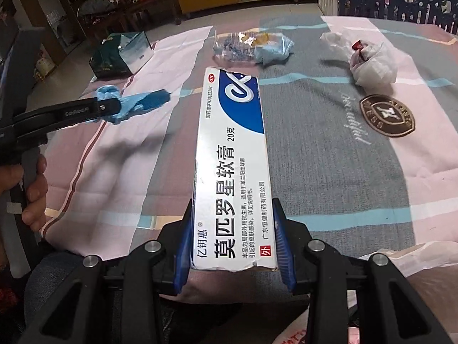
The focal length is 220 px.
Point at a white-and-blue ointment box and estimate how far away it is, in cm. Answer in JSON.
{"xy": [234, 232], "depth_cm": 9.5}
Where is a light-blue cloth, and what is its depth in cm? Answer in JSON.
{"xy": [133, 105], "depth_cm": 23.0}
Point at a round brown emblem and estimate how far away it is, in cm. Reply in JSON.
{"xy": [384, 113], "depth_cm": 23.0}
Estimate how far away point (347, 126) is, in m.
0.231
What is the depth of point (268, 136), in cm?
24.5
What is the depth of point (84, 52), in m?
2.685
